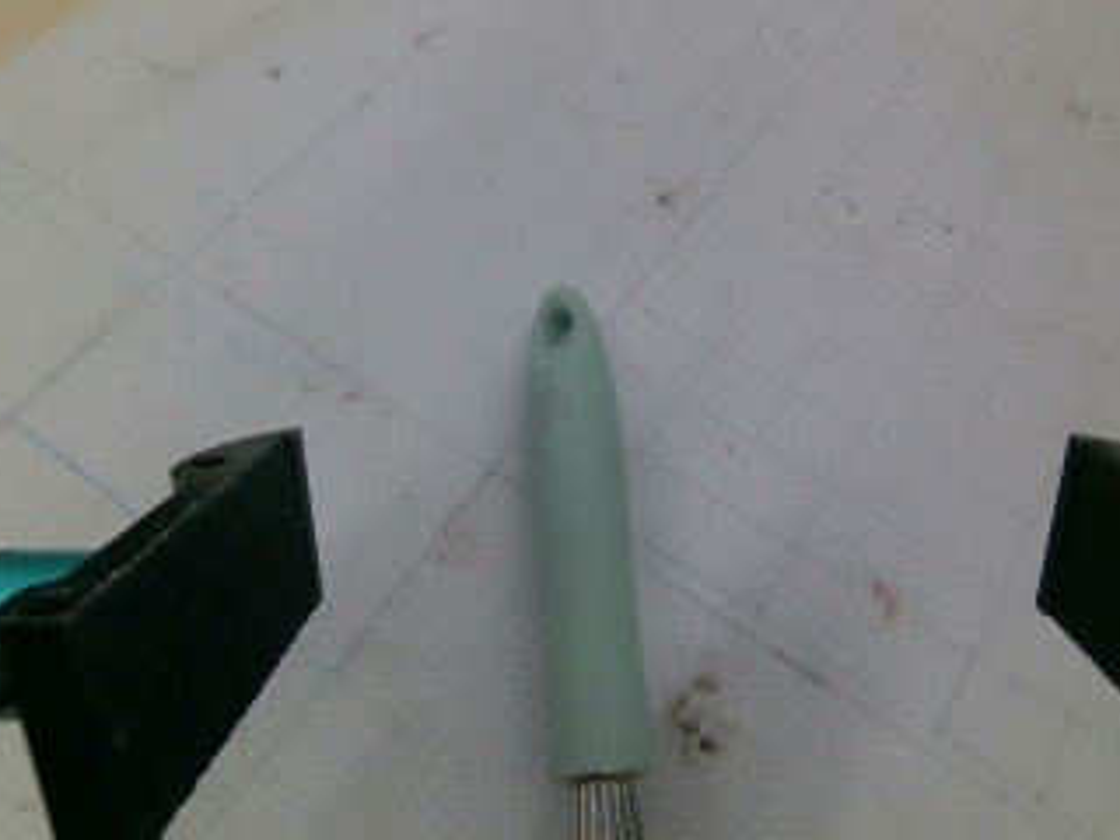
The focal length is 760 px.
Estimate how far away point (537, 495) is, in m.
0.190
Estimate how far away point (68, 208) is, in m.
0.256
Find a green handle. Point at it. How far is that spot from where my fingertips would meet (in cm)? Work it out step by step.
Where the fingertips would meet: at (666, 470), depth ≈ 11.4 cm
Green handle: at (579, 456), depth ≈ 18.7 cm
Ahead = object depth - fingertip depth = 18.7 - 11.4 = 7.3 cm
Right of the fingertips ≈ -1.5 cm
Down from the fingertips ≈ 0.1 cm
Straight-line distance = √(ahead² + right² + down²) = √(7.3² + (-1.5)² + 0.1²) = 7.5 cm
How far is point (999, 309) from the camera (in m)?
0.225
